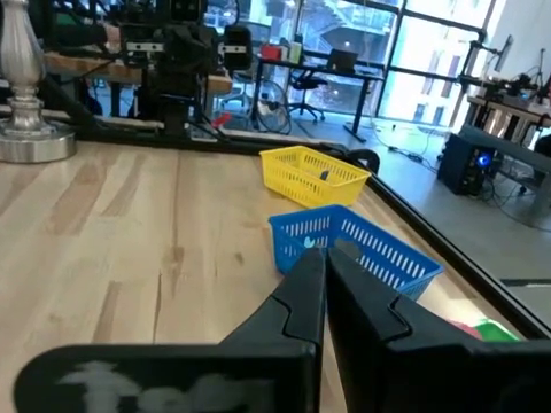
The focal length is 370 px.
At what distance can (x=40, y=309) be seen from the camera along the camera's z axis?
0.31m

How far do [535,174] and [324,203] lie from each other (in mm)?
3467

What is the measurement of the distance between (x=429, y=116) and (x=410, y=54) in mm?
790

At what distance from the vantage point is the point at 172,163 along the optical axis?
2.160ft

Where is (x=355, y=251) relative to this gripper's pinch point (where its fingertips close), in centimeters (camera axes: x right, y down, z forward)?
(6.7, 2.9, 27.7)

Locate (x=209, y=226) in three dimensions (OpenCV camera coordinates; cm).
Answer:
(-8.2, 2.5, 47.6)

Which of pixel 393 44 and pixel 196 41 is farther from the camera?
pixel 393 44

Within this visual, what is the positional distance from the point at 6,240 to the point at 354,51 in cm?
420.0

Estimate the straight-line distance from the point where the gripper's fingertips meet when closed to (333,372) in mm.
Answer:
221

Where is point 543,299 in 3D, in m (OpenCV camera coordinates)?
(1.475, 0.515, 1.960)

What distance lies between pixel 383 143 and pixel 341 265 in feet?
14.49

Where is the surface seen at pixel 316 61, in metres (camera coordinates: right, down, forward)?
(0.433, -1.523, 3.890)

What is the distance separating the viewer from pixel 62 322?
30.3 centimetres

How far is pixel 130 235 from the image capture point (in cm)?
43.0

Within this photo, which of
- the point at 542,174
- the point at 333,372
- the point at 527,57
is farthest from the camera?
the point at 527,57

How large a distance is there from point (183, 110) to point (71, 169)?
228 millimetres

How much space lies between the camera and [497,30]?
3970mm

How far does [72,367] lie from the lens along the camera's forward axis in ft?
0.12

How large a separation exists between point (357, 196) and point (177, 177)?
307 millimetres

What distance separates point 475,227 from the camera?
270.6 centimetres

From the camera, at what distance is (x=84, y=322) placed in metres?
0.31

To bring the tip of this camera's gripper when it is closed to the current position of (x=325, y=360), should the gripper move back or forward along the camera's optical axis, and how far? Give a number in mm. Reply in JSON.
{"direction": "forward", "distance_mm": 197}

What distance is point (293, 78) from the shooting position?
158.26 inches

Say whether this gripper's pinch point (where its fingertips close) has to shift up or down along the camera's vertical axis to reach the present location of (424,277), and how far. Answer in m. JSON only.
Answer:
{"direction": "down", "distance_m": 0.046}

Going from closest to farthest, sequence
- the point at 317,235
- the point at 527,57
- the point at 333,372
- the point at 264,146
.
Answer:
the point at 333,372
the point at 317,235
the point at 264,146
the point at 527,57

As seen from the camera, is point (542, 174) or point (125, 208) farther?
point (542, 174)

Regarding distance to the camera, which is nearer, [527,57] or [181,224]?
[181,224]
